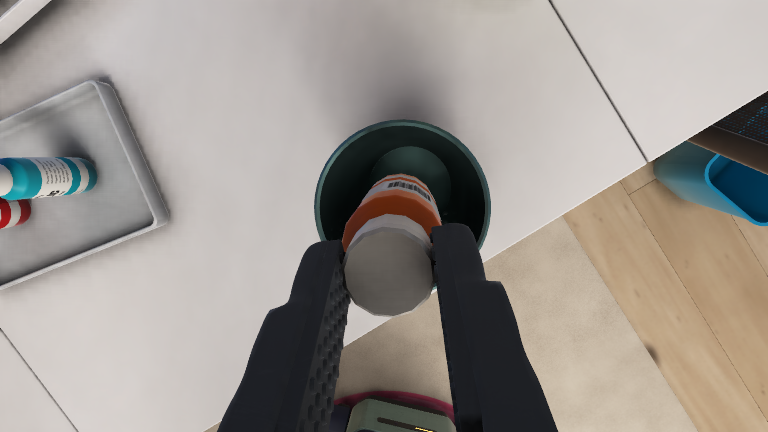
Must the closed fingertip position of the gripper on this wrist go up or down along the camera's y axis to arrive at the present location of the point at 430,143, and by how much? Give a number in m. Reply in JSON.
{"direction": "up", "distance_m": 0.053}

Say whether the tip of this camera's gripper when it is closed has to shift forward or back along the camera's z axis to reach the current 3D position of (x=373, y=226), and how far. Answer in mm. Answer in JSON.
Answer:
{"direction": "back", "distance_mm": 24}

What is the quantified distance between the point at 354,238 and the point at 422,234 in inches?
0.73

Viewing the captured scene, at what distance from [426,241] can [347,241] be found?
0.097 feet

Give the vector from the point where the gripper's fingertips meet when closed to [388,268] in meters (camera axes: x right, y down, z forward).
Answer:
(-0.001, 0.010, -0.028)

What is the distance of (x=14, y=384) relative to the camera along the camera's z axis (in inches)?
17.28

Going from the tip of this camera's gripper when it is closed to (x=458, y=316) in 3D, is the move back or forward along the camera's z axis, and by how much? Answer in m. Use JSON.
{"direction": "back", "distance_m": 0.054}

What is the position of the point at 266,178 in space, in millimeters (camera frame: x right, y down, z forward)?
(-109, -35, 384)

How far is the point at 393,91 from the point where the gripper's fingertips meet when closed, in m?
0.255

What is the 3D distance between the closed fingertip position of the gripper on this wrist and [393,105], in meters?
0.251

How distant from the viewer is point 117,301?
0.415 meters

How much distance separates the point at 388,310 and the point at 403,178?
78mm

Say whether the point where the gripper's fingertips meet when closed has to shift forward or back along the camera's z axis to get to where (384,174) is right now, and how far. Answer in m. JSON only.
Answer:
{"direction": "forward", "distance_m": 0.236}

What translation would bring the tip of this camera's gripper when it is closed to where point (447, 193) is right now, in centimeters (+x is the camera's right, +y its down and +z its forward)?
(5.4, -2.3, 23.4)

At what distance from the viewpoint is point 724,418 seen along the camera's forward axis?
129.5cm

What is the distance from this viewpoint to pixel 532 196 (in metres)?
0.366

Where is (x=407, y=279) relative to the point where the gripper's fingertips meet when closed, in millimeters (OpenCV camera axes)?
(4, 13, -28)

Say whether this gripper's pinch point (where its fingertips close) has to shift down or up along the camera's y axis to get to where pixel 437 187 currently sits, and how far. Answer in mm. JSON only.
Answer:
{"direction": "up", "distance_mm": 29}

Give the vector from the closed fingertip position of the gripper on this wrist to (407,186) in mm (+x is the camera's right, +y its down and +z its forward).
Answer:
(6, -14, 19)

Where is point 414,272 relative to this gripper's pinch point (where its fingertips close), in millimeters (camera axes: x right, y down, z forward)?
(5, 11, -28)
